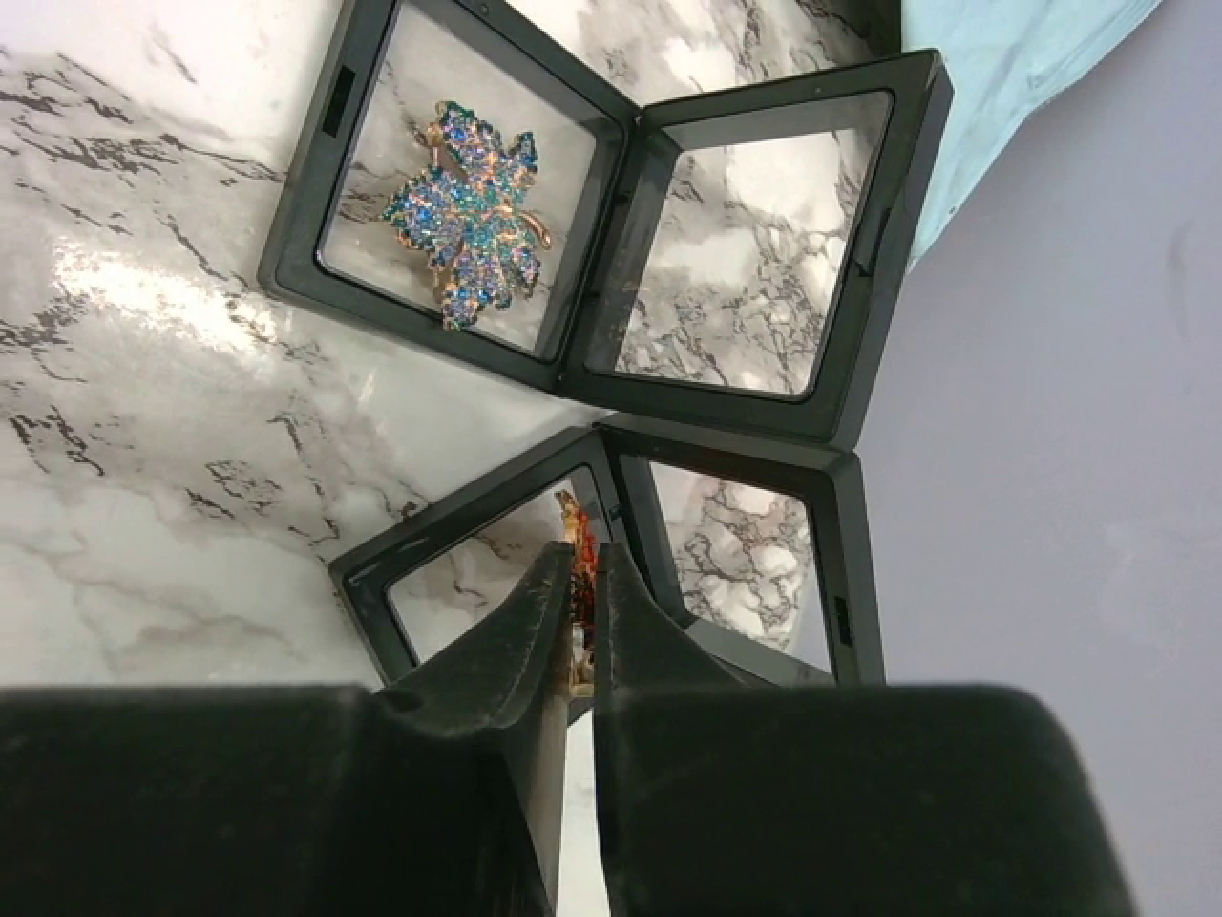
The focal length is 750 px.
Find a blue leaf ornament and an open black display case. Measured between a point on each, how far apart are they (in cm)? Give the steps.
Blue leaf ornament: pixel (459, 209), depth ~ 14.1 cm
Open black display case: pixel (468, 507), depth ~ 16.7 cm
Offset across the image ~ 5.8 cm
Depth offset = 16.7 - 14.1 = 2.6 cm
Total distance = sqrt(offset across the image**2 + depth offset**2) = sqrt(5.8**2 + 2.6**2) = 6.4 cm
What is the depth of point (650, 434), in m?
0.17
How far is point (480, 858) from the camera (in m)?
0.06
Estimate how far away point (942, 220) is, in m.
0.27
